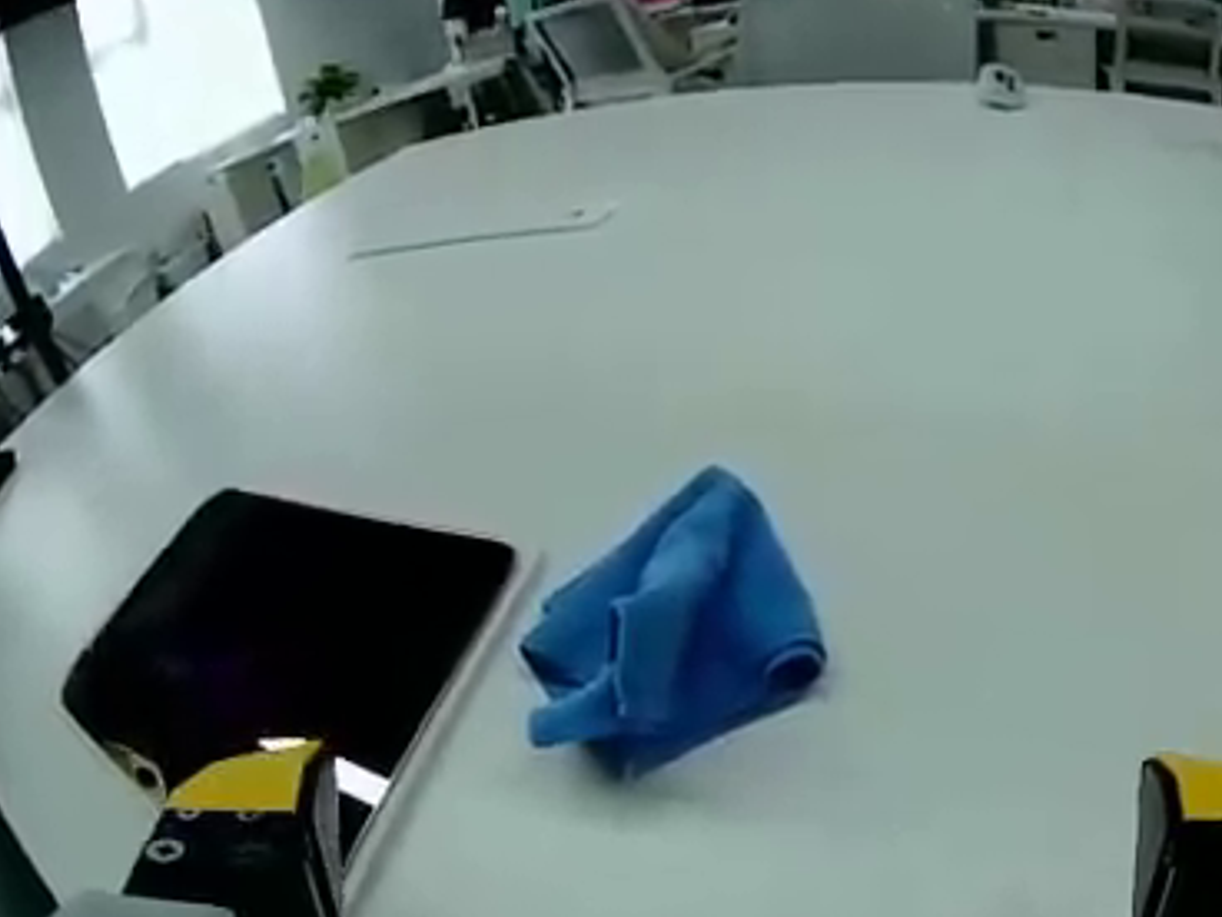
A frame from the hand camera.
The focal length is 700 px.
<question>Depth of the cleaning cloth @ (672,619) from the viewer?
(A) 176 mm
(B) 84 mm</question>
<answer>A</answer>
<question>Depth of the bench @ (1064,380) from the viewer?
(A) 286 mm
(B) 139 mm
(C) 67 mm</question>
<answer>A</answer>
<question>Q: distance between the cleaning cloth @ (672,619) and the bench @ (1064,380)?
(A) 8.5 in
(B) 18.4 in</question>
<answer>A</answer>
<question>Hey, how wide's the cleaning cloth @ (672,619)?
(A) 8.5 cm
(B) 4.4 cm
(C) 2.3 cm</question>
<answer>A</answer>
